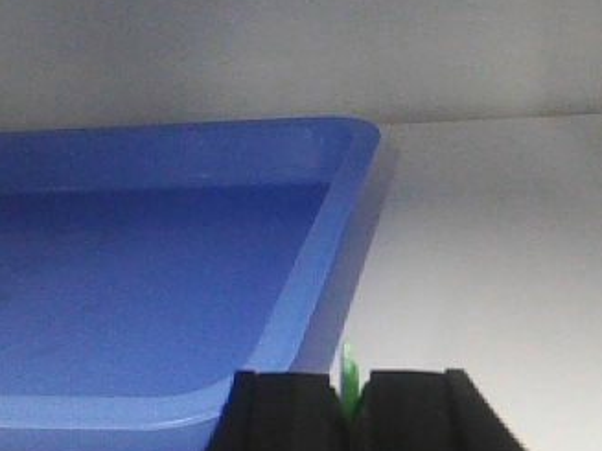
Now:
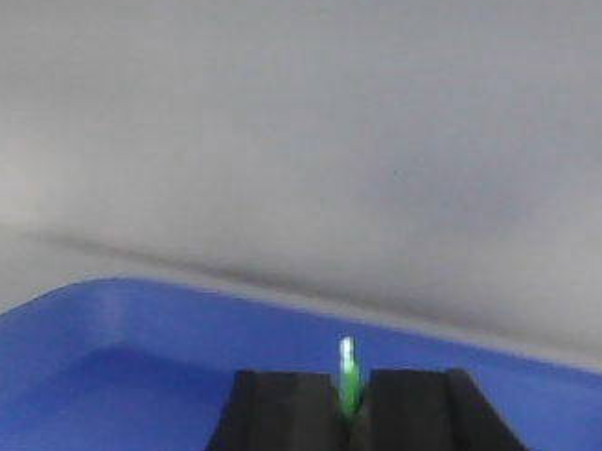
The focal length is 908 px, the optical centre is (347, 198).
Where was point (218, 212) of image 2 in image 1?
out of view
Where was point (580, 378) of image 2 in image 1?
[250, 125]
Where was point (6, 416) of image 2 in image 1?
out of view
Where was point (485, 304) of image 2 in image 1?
[186, 110]
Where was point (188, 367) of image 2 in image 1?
out of view
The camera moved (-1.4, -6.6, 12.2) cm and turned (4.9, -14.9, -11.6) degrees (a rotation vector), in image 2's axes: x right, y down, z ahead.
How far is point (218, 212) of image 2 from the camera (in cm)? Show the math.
Same point in image 1: out of view, so can't triangulate
Depth ≈ 55.2 cm
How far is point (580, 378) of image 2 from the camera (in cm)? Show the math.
Same point in image 1: (250, 125)
Lens distortion: small
Corrected for the turn = (250, 125) rotated by (-4.9, 14.9, 11.6) degrees = (495, 208)
Shift in y = 208 − 378 = -170 px
Pixels from centre = 208 − 198 = 10 px
Depth = (focal length × move down − pixels from centre × move ahead) / shift = (908 × (-6.6) − 10 × 12.2) / (-170) = (-5992.8 − 122) / (-170) = -6114.8 / (-170) = 36.0 cm
